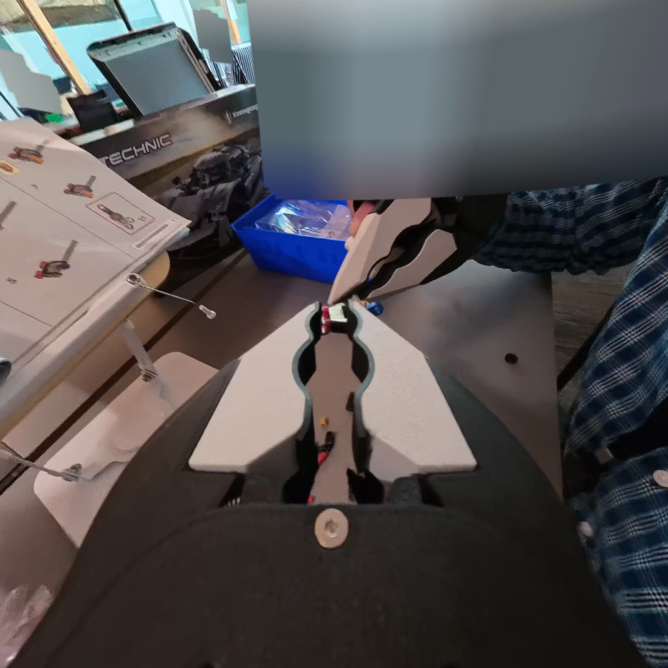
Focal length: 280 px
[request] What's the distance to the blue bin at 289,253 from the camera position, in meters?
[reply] The depth is 0.495 meters.
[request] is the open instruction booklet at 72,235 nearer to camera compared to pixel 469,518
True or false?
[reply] False.
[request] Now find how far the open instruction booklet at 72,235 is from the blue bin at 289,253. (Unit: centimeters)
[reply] About 28.6 centimeters apart.
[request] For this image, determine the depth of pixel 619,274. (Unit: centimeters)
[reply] It's 142.5 centimeters away.
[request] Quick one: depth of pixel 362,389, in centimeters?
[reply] Looks like 8.3 centimeters.
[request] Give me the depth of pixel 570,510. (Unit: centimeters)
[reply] It's 24.3 centimeters away.
